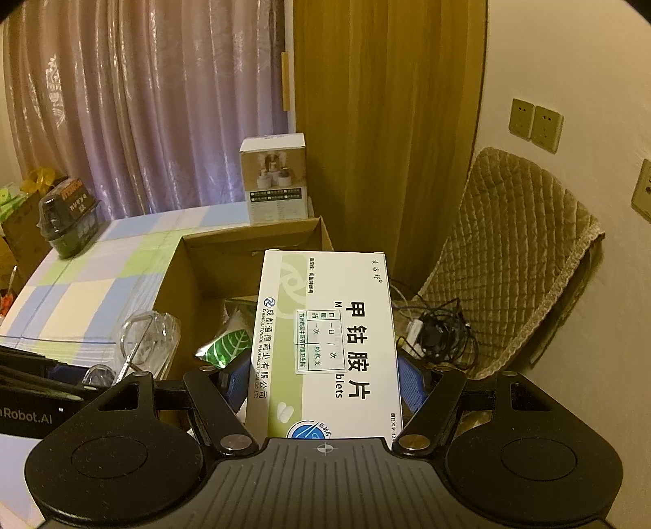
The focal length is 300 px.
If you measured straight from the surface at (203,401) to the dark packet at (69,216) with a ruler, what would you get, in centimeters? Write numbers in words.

seventy-nine centimetres

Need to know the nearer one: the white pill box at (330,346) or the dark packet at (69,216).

the white pill box

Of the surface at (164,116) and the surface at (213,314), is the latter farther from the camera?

nope

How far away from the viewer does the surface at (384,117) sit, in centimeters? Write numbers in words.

sixty-seven centimetres

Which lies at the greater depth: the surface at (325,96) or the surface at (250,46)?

the surface at (250,46)

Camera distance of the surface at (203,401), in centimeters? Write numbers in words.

seven centimetres

